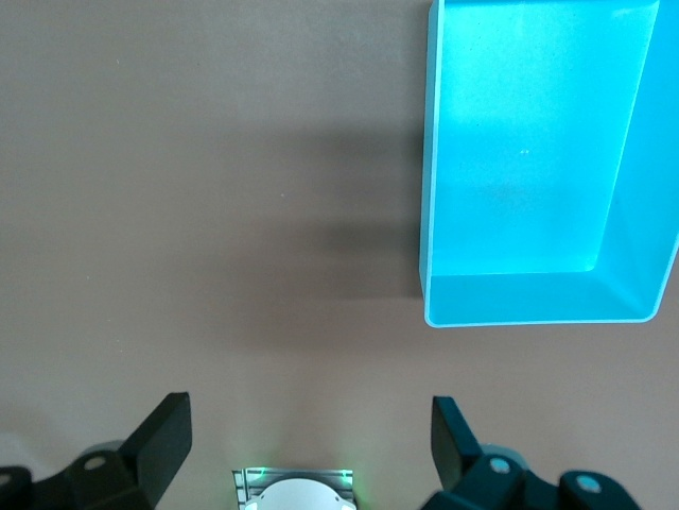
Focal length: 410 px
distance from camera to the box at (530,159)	45.5 cm
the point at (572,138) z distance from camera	44.5 cm
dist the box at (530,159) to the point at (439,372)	30.8 cm
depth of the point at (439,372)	58.1 cm
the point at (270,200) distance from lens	48.1 cm
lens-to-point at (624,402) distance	59.8 cm
